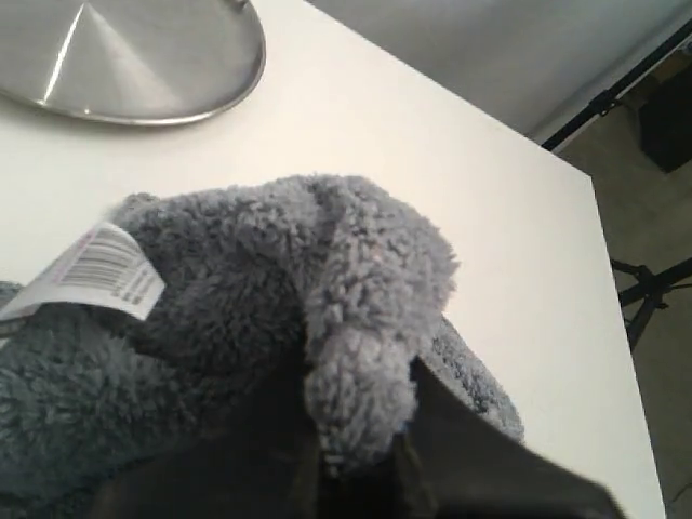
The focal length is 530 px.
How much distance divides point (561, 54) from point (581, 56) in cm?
3.4

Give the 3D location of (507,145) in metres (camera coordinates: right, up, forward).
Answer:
(0.178, 0.102, 0.589)

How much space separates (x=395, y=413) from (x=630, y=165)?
2.90 meters

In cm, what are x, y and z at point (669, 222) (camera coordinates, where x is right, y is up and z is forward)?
(148.7, 7.2, 246.7)

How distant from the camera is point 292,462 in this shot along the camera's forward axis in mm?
64

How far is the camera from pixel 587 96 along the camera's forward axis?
1.00m

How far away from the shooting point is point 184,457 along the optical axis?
6.3 centimetres

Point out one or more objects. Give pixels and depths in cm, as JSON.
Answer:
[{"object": "towel", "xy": [271, 281], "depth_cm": 11.7}, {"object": "black stand", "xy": [616, 88], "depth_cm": 95.0}]

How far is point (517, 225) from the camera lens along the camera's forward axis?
20.12 inches

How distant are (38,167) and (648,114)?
331.7cm

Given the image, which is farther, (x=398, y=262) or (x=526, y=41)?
(x=526, y=41)

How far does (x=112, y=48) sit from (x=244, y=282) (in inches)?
12.66

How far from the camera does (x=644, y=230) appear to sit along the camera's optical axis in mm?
2289

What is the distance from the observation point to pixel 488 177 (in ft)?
1.74

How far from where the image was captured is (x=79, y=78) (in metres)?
0.34

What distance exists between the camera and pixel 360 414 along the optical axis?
0.244 feet

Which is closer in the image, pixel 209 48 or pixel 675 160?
pixel 209 48

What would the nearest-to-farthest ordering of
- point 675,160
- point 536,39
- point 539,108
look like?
1. point 536,39
2. point 539,108
3. point 675,160
